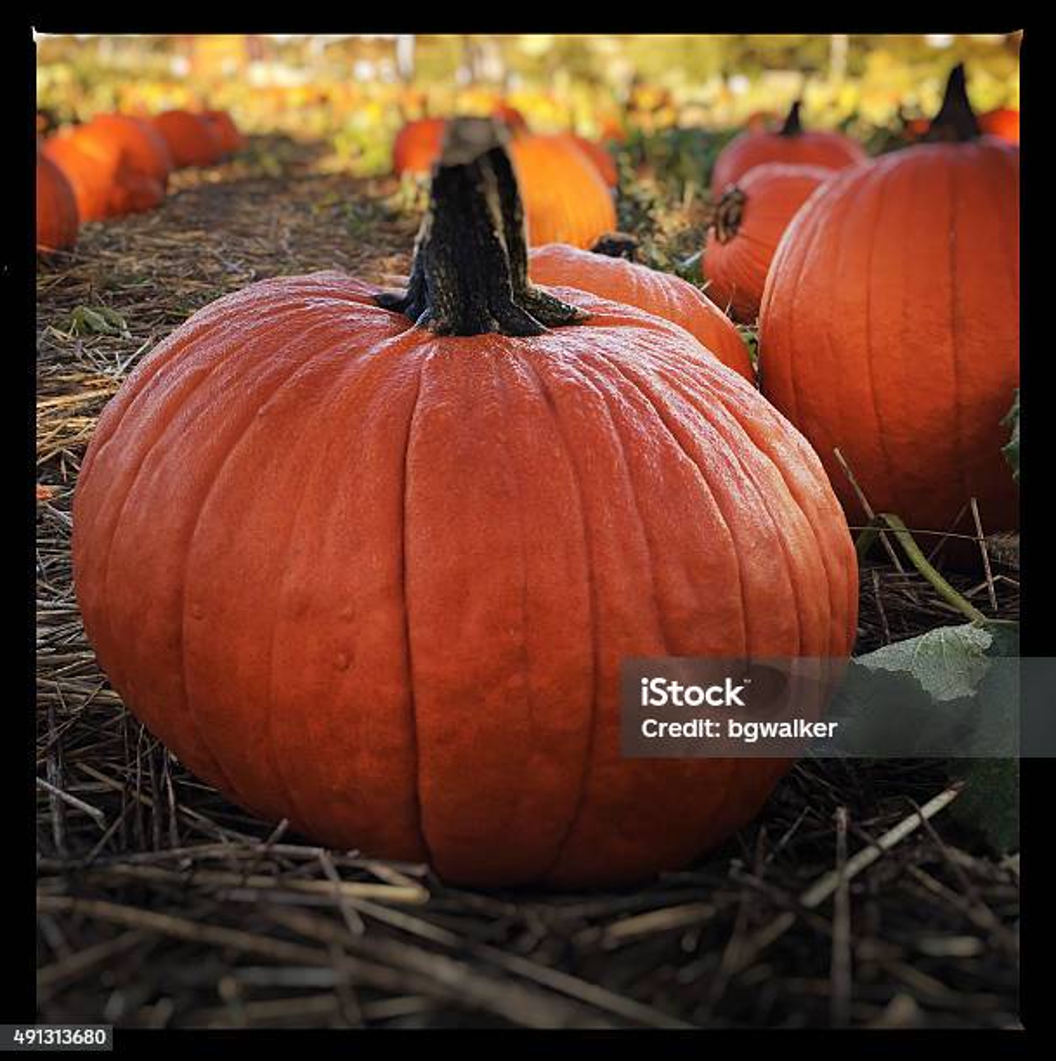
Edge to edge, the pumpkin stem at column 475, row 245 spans 1.9 inches.
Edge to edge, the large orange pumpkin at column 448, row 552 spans 12.7 inches.
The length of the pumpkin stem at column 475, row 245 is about 3.7 inches.
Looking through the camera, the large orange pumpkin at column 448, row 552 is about 30.5 inches away.
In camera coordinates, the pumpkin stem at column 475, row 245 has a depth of 33.0 inches.
